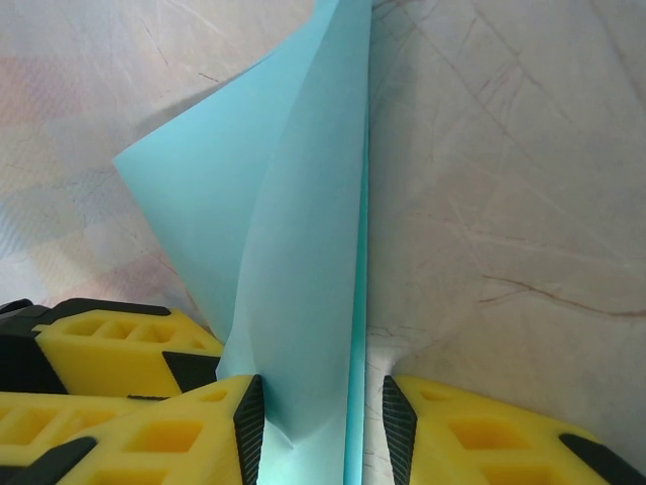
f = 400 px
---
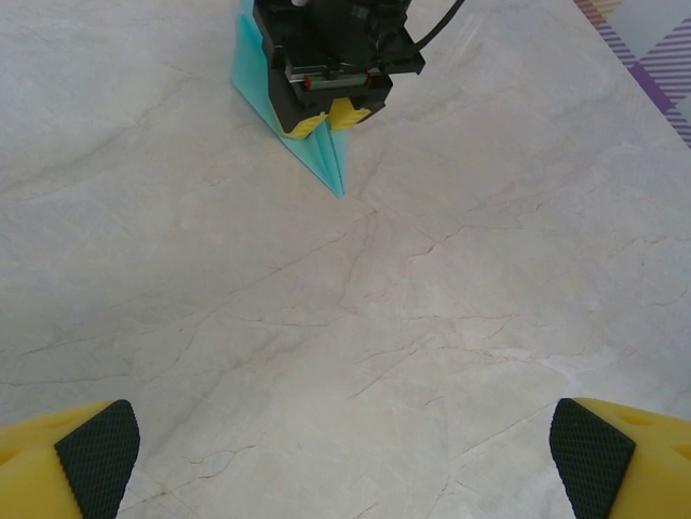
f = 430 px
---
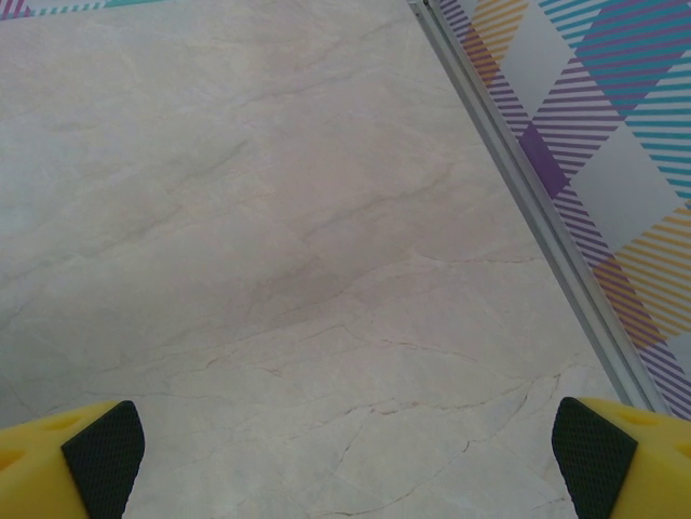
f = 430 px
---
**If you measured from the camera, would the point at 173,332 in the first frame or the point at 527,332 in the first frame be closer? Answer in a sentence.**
Between the point at 173,332 in the first frame and the point at 527,332 in the first frame, the one that comes first in depth is the point at 527,332 in the first frame.

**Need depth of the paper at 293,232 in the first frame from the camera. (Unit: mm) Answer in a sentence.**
The distance from the camera to the paper at 293,232 in the first frame comes out to 83 mm.

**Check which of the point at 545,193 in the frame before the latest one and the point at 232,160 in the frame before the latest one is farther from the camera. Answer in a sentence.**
As for the point at 545,193 in the frame before the latest one and the point at 232,160 in the frame before the latest one, the farther away is the point at 545,193 in the frame before the latest one.

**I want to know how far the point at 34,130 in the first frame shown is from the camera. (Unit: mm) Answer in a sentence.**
The point at 34,130 in the first frame shown sits 170 mm from the camera.

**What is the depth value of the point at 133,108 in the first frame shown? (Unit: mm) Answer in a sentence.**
The point at 133,108 in the first frame shown appears at a camera distance of 113 mm.

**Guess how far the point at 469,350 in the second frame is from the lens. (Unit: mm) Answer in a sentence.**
The distance between the lens and the point at 469,350 in the second frame is 316 mm.

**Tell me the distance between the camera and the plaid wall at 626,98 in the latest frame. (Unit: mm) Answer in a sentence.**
Relative to the camera, the plaid wall at 626,98 in the latest frame sits at a depth of 362 mm.

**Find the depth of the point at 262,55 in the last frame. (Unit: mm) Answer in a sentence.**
The distance between the lens and the point at 262,55 in the last frame is 486 mm.

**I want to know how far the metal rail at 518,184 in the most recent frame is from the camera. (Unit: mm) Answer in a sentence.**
The camera depth at the metal rail at 518,184 in the most recent frame is 447 mm.

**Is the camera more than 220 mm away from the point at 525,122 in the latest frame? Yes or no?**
Yes.

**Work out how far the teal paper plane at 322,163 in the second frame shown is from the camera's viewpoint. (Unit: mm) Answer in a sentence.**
The picture puts the teal paper plane at 322,163 in the second frame shown at a depth of 344 mm.

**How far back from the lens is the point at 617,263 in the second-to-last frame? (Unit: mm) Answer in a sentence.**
Looking through the camera, the point at 617,263 in the second-to-last frame is about 405 mm away.

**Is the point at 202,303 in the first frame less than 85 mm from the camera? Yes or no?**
No.

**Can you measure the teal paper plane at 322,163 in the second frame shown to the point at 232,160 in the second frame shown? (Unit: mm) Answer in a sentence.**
The Euclidean distance from the teal paper plane at 322,163 in the second frame shown to the point at 232,160 in the second frame shown measures 71 mm.

